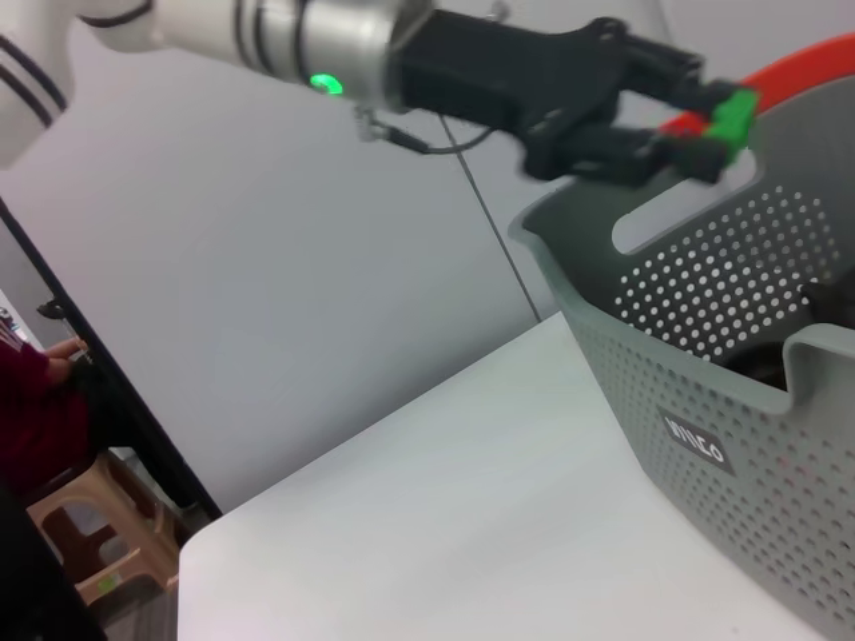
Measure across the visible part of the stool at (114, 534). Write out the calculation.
Actual size ≈ 33.1 cm
Endpoints: (72, 469), (140, 574)
Size in pixels = √((140 - 72)² + (574 - 469)²) = 125 px
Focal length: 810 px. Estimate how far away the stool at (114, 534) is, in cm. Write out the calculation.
Distance from the camera = focal length · actual size / size in pixels = 810 · 33.1 / 125 = 214.5 cm
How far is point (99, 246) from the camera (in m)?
0.739
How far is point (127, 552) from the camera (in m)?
2.283
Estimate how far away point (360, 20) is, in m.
0.397
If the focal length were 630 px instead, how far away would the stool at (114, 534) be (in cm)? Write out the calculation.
Distance from the camera = focal length · actual size / size in pixels = 630 · 33.1 / 125 = 166.8 cm
